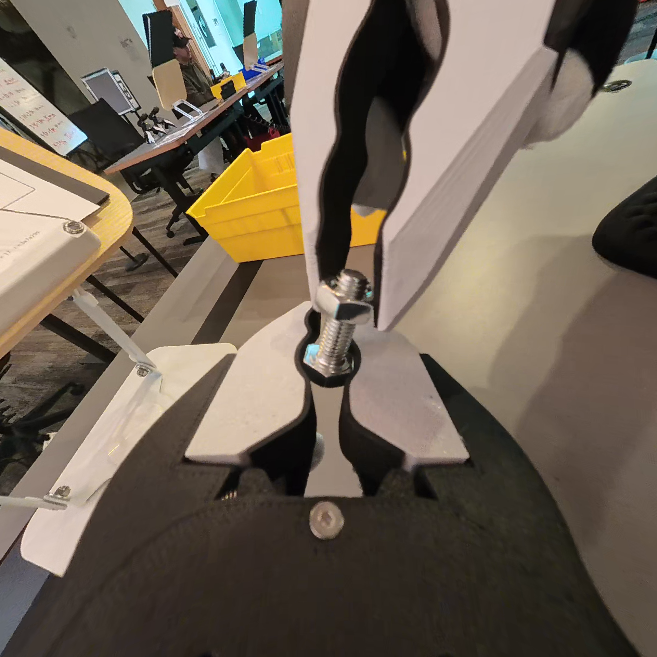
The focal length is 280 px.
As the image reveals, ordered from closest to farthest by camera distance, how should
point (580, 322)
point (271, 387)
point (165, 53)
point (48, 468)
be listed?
point (271, 387)
point (580, 322)
point (48, 468)
point (165, 53)

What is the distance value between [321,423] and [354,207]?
0.588ft

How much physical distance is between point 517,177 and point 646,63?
32.8cm

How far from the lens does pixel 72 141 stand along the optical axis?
3.807ft

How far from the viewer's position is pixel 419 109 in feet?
0.20

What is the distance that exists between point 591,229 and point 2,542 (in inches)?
25.40

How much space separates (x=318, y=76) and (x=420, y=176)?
0.158ft

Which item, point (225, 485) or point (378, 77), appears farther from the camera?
point (378, 77)

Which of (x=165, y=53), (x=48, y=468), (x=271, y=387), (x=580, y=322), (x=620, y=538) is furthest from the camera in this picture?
(x=165, y=53)

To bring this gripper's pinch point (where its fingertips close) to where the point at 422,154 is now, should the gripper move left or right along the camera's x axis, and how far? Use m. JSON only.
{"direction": "right", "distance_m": 0.021}

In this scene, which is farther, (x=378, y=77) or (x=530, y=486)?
(x=378, y=77)

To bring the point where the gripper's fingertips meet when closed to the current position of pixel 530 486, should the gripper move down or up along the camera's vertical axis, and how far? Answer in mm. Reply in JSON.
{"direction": "down", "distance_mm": 44}

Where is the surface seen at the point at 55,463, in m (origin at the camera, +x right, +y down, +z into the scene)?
(-0.306, 0.151, 0.309)

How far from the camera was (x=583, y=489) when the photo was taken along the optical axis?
0.16 metres

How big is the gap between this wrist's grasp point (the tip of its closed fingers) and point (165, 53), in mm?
2738

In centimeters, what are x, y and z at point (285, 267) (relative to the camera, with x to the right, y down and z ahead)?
(-6.4, -9.0, 40.5)

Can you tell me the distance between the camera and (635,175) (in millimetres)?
291

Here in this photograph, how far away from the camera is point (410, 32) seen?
86 mm

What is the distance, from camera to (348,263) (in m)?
0.36

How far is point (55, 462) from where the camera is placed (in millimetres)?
311

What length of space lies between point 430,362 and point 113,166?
2.78m

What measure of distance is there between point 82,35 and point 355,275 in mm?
8144

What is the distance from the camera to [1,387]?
6.577ft

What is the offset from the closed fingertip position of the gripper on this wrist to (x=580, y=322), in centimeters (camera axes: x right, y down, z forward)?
(19.7, 0.6, 7.4)

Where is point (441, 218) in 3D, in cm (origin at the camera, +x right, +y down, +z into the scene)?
(2.6, -2.6, 6.4)

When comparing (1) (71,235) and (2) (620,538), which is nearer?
(2) (620,538)

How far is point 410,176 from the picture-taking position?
0.06 m
